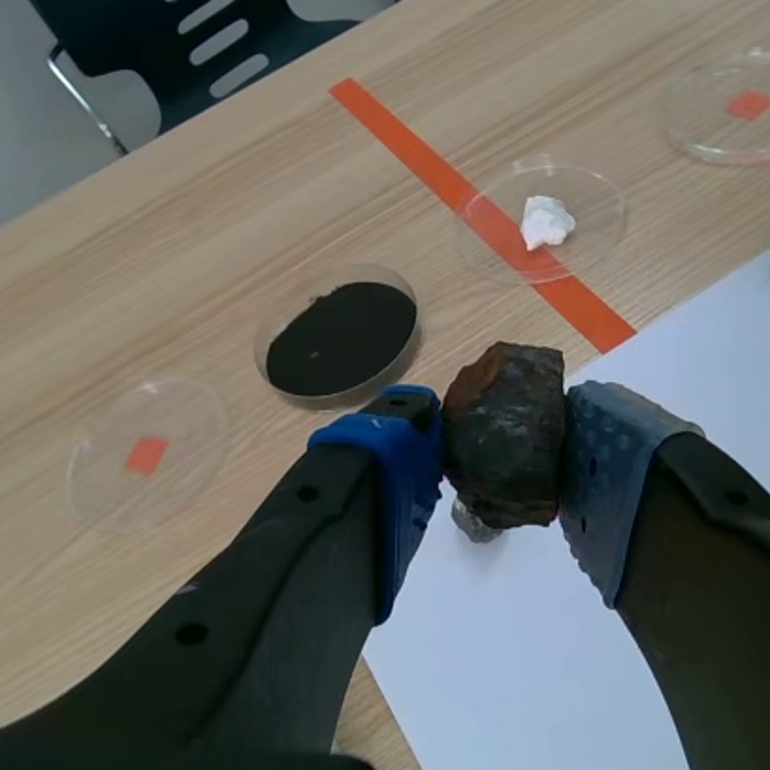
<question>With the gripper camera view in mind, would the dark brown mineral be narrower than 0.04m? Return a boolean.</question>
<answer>True</answer>
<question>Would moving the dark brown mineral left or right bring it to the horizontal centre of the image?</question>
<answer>left</answer>
